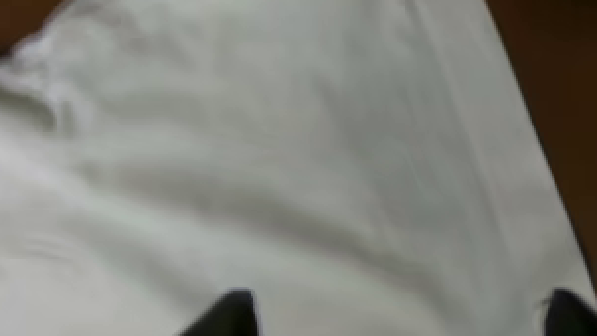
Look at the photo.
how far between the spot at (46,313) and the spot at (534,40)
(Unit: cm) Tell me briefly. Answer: Straight-line distance, the spot at (46,313) to the spot at (534,40): 23.8cm.
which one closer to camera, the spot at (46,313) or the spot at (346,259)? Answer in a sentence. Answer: Between the spot at (346,259) and the spot at (46,313), the nearer to the camera turns out to be the spot at (346,259).
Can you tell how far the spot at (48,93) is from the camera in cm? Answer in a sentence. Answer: The range from the camera to the spot at (48,93) is 30.0cm.
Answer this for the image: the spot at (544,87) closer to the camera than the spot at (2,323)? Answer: Yep.
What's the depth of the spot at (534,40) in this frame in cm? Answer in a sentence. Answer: The spot at (534,40) has a depth from the camera of 23.0cm.
